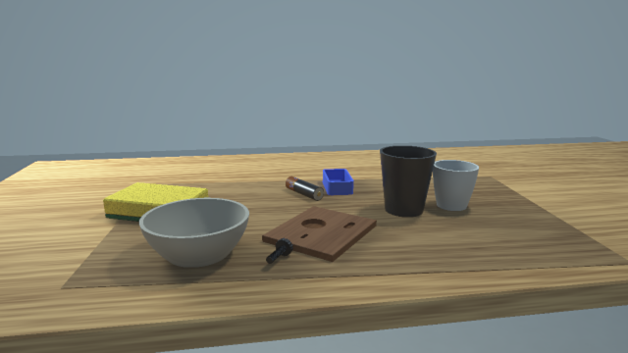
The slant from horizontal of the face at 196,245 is 73 deg.
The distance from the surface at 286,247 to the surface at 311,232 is 5.2 cm.
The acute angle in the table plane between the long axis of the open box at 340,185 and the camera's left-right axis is 84 deg.
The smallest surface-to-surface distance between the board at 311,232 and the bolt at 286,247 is 1.0 cm.
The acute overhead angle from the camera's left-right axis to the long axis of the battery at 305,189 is 51 deg.
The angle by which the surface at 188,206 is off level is 76 deg.
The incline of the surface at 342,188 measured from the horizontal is 90 deg.
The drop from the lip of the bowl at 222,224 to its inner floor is 3.6 cm.
